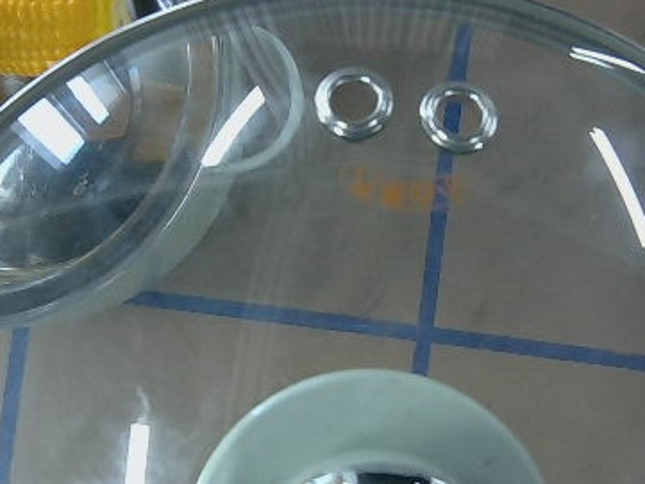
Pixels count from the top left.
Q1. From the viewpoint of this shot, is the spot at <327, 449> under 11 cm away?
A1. No

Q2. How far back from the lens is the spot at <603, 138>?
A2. About 21.3 cm

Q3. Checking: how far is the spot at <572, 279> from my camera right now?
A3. About 46.9 cm

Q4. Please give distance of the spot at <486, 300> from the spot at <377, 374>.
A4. About 33.0 cm

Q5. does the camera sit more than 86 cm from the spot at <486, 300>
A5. No

